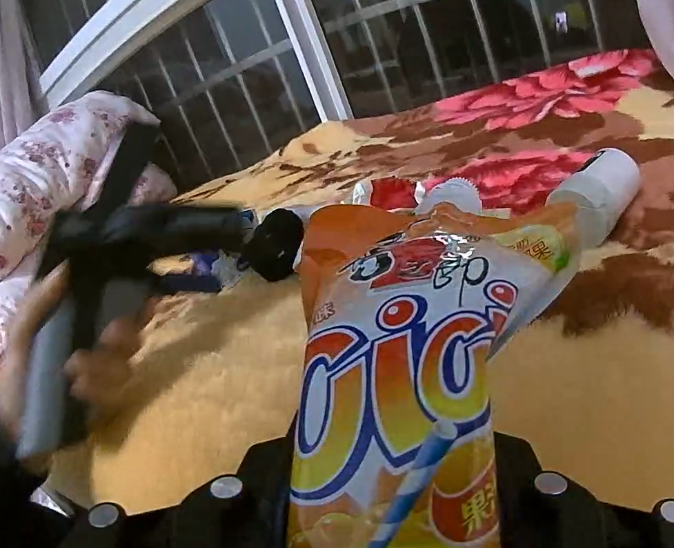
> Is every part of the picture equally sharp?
No, the hand and the dark device on the left are blurry, while the lettering in front is fairly clear.
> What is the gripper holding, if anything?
It appears to be holding an orange and white pouch with large "cici" lettering between its black jaws.
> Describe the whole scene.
A colourful pouch stands up close in front of the camera, above a tan blanket with brown patches and big red flowers. Several other items, including a white cylindrical container, lie behind it, and a hand on the left holds a dark grey device. A floral pillow or quilt is at the left, and a window with bars and darkness outside is at the back.
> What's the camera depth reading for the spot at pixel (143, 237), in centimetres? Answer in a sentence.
Seen from the camera, the spot at pixel (143, 237) lies at a depth of 22.5 cm.
